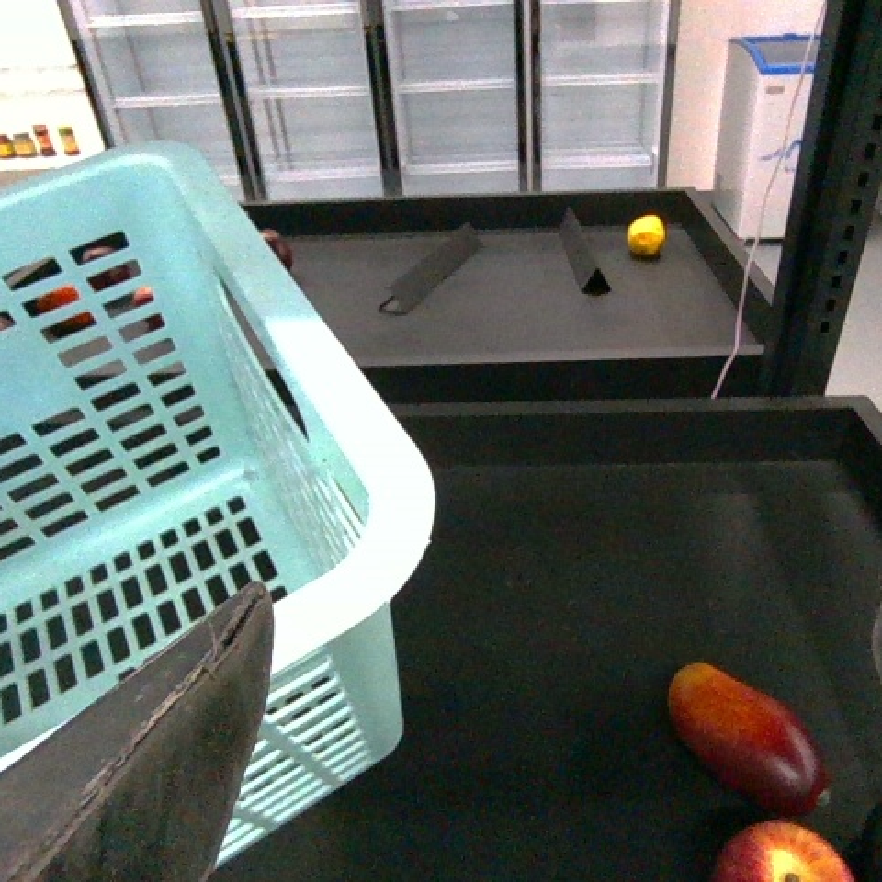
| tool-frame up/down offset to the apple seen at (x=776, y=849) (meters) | 0.334 down |
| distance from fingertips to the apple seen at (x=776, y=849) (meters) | 0.399 |
